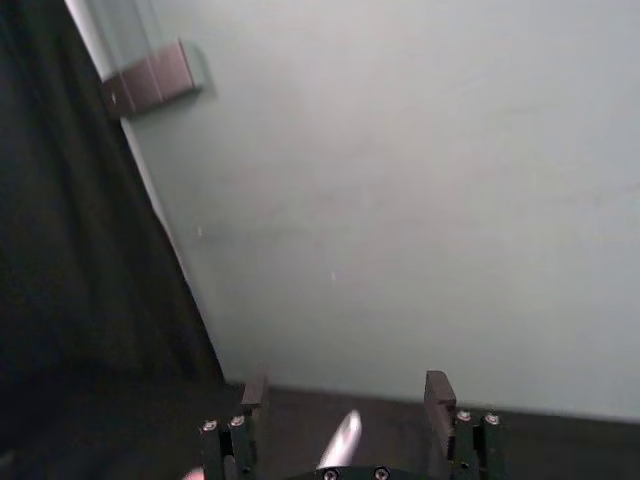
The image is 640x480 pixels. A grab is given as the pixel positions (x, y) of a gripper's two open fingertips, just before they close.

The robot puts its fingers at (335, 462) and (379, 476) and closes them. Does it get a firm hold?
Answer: Yes

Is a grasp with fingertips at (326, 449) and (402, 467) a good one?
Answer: Yes

